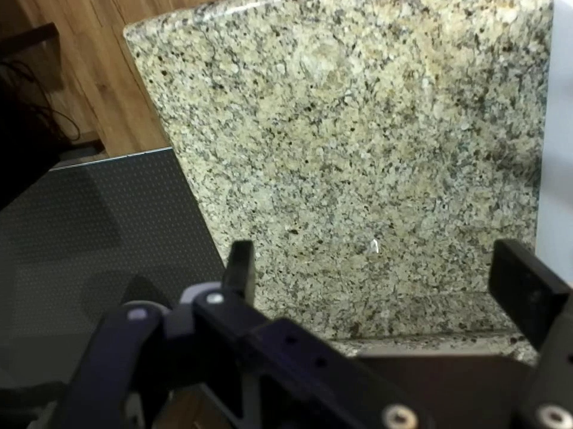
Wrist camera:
Question: Which of the spot at pixel [112, 176] and the spot at pixel [450, 143] is the camera farther from? Answer in a sentence.
Answer: Of the spot at pixel [112, 176] and the spot at pixel [450, 143], the more distant from the viewpoint is the spot at pixel [112, 176].

Question: does the spot at pixel [355, 195] sit closer to the lens than the spot at pixel [520, 412] does
Reply YES or NO.
Answer: NO

Question: which is deeper the spot at pixel [12, 407] or the spot at pixel [477, 70]
Answer in a sentence.
Answer: Depth comparison of the spot at pixel [12, 407] and the spot at pixel [477, 70]: the farther is the spot at pixel [12, 407].

Question: How far is the spot at pixel [544, 111] from where the picture was taken? Answer in a sentence.
Answer: The range from the camera to the spot at pixel [544, 111] is 493mm.

